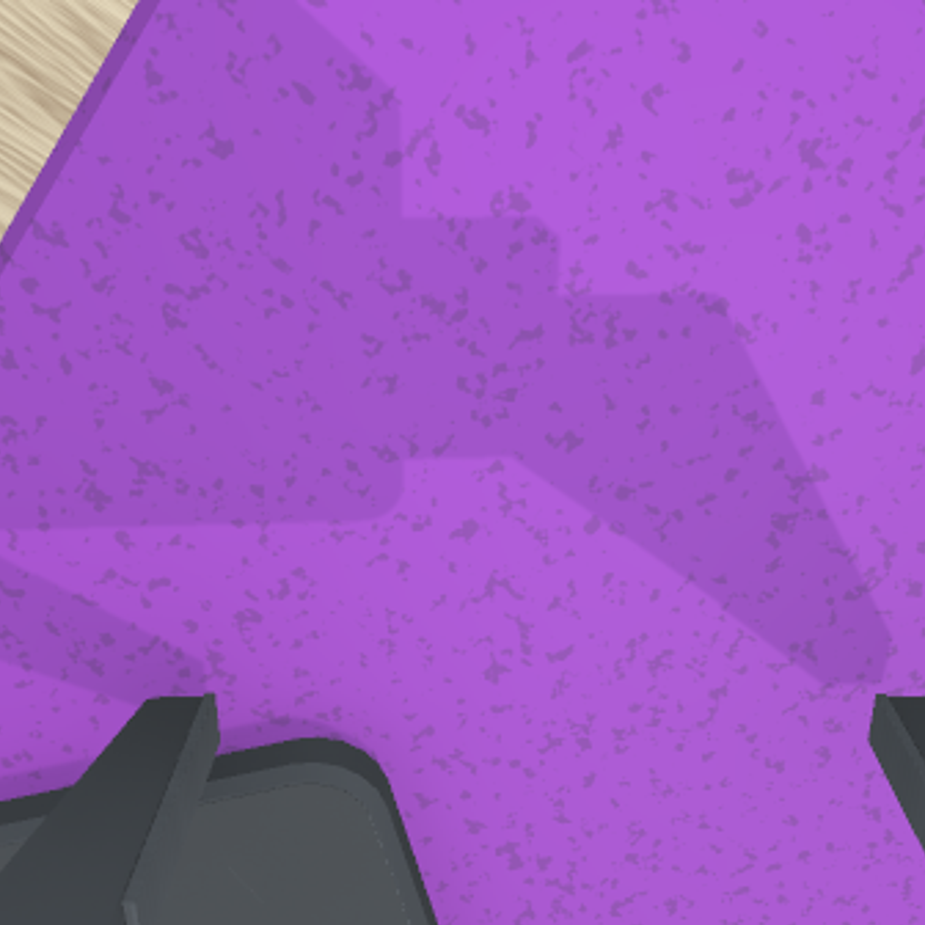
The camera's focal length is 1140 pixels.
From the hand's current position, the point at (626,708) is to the right.
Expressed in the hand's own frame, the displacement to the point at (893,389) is 40mm to the right, 41mm up and 6mm forward.
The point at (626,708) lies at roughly 150mm from the camera.
